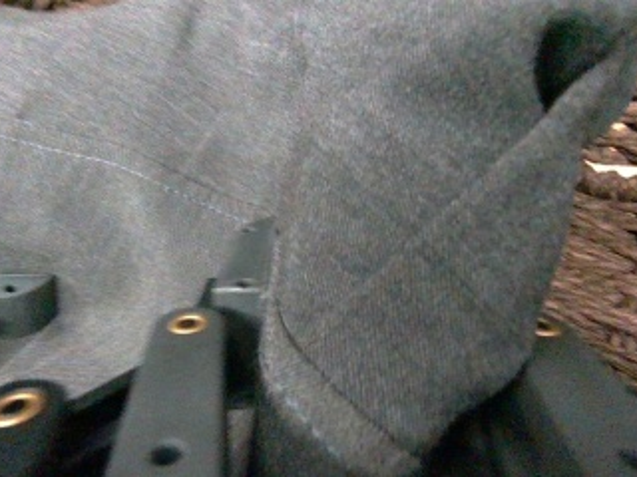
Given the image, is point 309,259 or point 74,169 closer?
point 309,259

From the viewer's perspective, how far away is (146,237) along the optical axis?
0.406 feet

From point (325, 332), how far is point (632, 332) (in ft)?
0.390

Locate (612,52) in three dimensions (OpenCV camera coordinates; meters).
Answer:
(0.042, -0.027, 0.064)

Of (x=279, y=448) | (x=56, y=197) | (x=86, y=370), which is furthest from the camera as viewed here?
(x=56, y=197)

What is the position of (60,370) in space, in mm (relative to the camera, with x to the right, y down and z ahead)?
(-74, 38, 119)

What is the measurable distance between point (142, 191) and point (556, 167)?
0.359ft

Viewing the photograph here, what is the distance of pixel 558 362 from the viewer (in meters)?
0.067

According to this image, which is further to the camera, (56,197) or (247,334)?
(56,197)

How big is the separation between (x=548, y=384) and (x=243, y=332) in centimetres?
4.8

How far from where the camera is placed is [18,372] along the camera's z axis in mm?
125

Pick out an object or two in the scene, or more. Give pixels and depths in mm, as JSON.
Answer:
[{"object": "cloth", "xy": [411, 247], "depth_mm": 60}]

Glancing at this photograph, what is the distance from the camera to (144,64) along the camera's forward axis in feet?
0.481

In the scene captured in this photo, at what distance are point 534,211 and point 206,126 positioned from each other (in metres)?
0.098

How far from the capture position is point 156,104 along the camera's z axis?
0.139 m

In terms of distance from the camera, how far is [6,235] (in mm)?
133

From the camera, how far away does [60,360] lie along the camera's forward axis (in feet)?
0.400

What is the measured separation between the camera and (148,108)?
14.0cm
